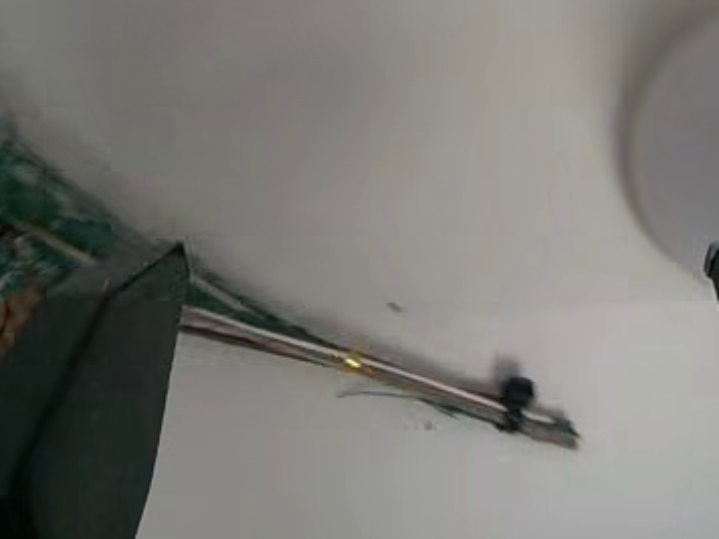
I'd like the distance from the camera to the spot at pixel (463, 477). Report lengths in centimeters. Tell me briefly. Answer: Looks like 22.8 cm.
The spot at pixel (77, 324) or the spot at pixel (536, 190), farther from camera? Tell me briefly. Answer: The spot at pixel (536, 190).
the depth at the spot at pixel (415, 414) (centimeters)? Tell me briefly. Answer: 22.4 cm, roughly.
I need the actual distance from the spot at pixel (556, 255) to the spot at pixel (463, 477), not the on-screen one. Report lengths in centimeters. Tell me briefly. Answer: Somewhere around 6.8 cm.
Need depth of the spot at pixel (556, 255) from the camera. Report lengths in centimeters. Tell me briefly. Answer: 22.9 cm or so.
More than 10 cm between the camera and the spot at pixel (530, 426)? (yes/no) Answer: Yes.
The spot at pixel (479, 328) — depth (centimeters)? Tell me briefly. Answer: It's roughly 22.6 cm from the lens.
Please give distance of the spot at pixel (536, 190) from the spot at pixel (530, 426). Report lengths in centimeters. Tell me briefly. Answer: About 6.7 cm, straight-line.
